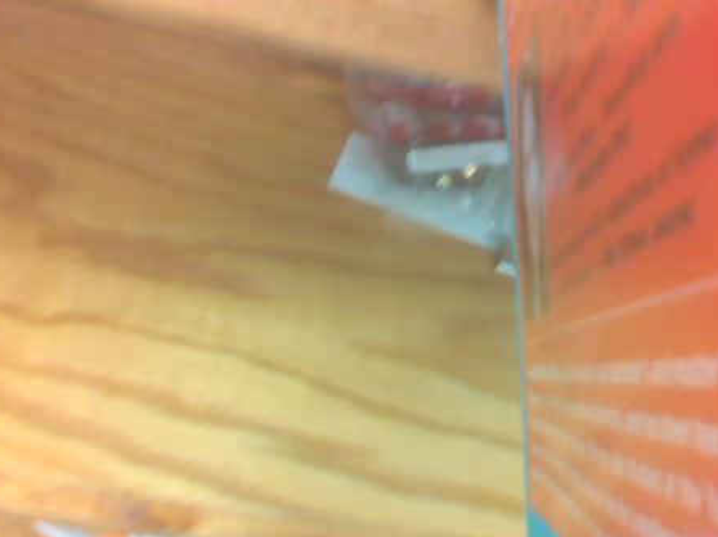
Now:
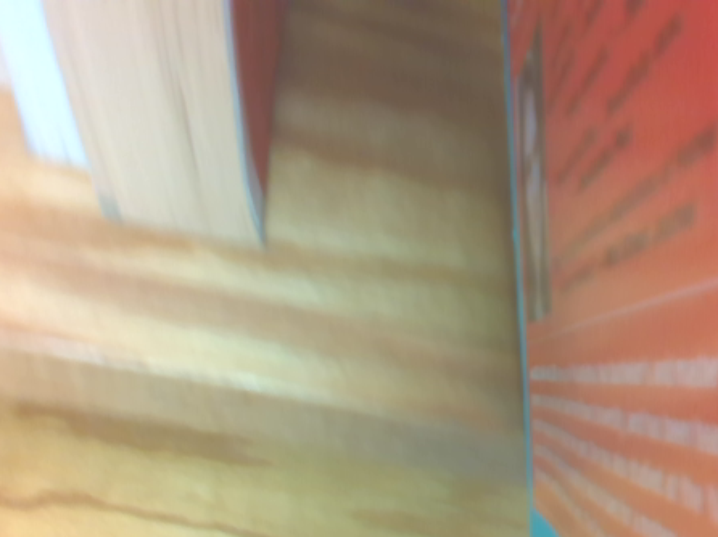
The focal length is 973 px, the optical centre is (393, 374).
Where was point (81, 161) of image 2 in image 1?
out of view
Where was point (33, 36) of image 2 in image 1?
out of view
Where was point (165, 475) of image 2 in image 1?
[174, 302]
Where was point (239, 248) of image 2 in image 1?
out of view
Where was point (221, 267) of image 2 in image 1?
out of view
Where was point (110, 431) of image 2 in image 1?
[123, 263]
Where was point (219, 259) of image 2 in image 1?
out of view
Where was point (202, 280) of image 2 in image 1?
out of view
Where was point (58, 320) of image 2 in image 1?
out of view
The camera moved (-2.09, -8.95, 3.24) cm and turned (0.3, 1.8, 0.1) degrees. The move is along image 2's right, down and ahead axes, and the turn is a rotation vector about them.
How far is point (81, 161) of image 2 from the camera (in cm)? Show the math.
Same point in image 1: out of view, so can't triangulate
Estimated depth ≈ 18.1 cm
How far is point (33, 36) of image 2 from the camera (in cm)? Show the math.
Same point in image 1: out of view, so can't triangulate
Estimated depth ≈ 16.0 cm
